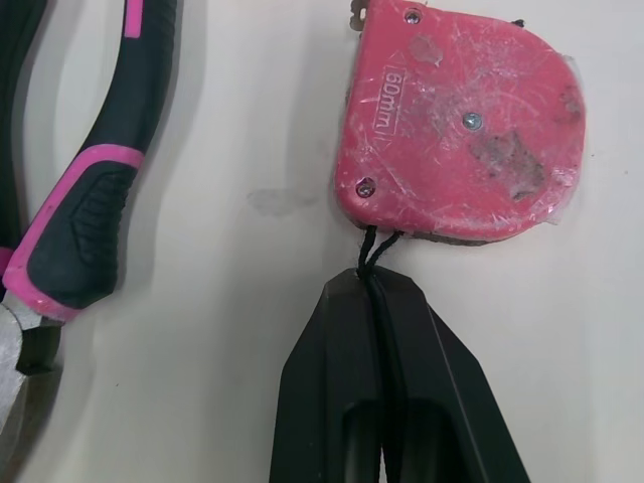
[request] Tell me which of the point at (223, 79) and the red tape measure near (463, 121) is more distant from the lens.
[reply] The point at (223, 79), by depth.
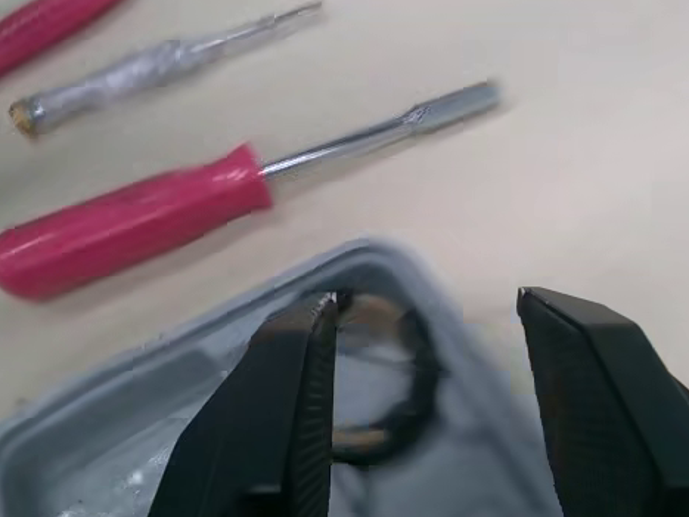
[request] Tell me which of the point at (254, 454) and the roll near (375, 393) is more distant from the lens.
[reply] The roll near (375, 393), by depth.
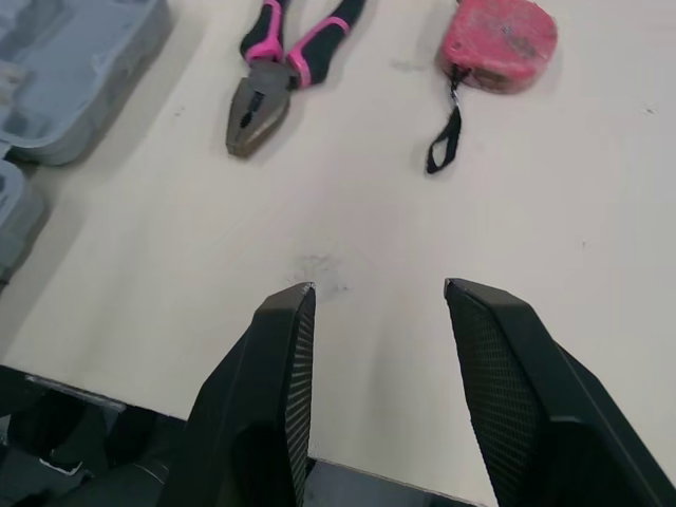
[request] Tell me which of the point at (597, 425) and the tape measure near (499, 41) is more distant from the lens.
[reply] The tape measure near (499, 41), by depth.
